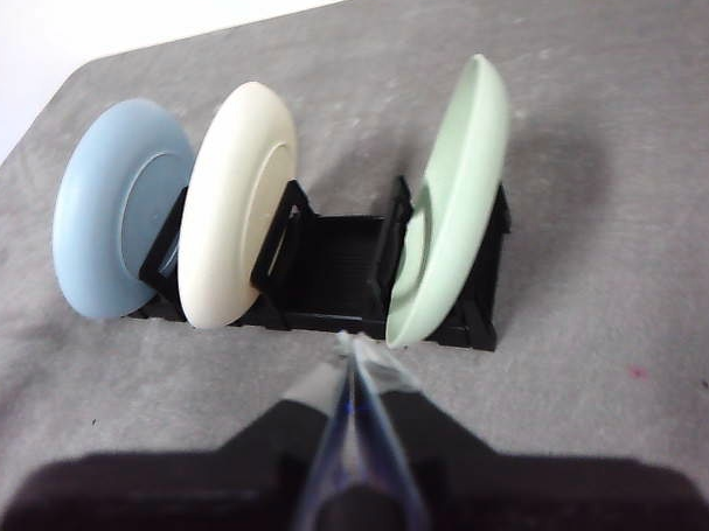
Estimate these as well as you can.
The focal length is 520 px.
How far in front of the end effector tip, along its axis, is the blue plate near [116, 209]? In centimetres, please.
28.1 cm more.
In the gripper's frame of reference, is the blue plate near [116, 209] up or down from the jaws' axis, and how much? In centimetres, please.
The gripper should go 4.8 cm down.
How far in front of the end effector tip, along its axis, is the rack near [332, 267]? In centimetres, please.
33.0 cm more.
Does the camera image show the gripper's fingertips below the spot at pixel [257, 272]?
Yes.
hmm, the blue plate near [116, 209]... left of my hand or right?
Left, as far as I can tell.
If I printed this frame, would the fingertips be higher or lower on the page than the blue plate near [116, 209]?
The fingertips are lower in the frame.
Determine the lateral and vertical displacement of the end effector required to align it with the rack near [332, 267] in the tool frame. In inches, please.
It's 0.7 in to the left and 4.7 in down.
